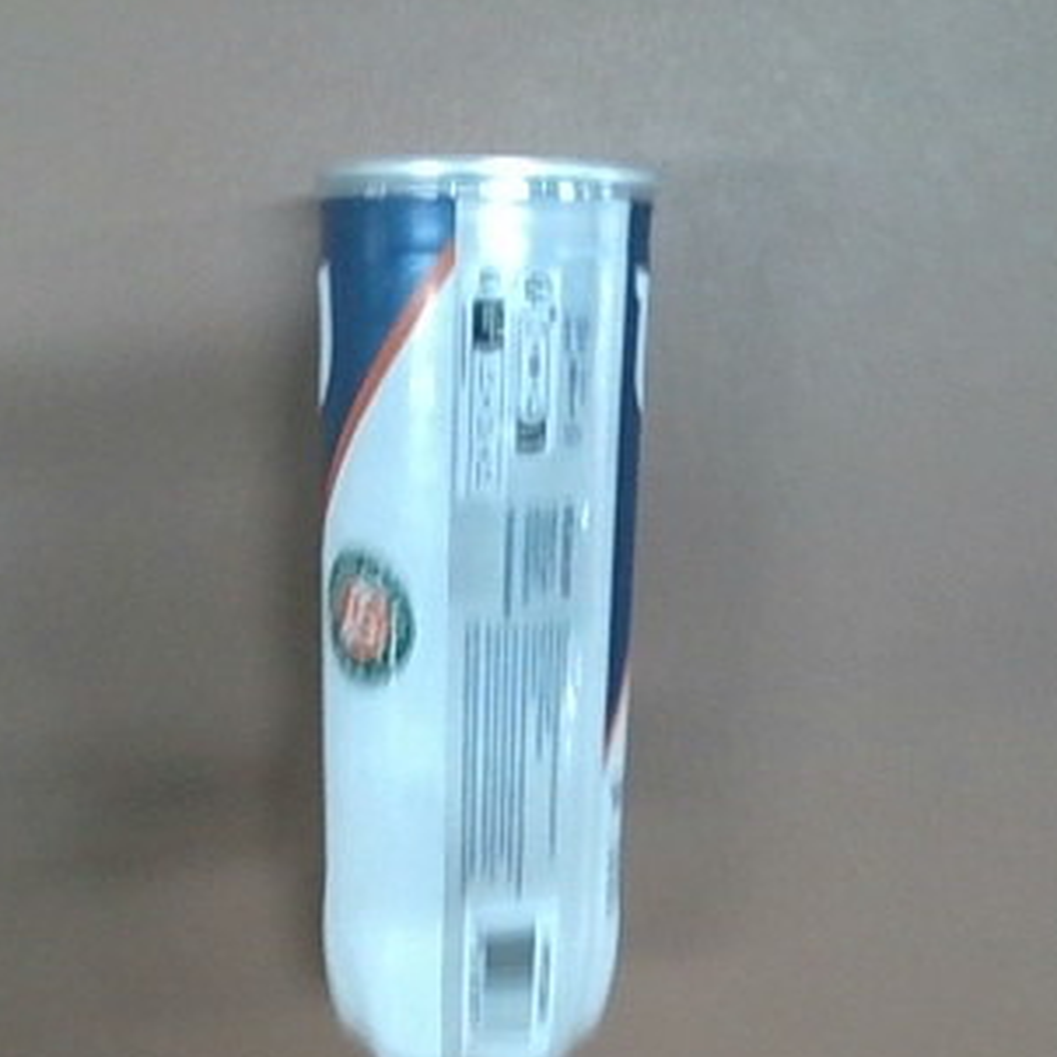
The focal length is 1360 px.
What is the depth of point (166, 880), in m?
0.368
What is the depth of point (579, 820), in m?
0.304
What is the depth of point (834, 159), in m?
0.315
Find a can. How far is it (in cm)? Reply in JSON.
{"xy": [484, 285], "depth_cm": 26.1}
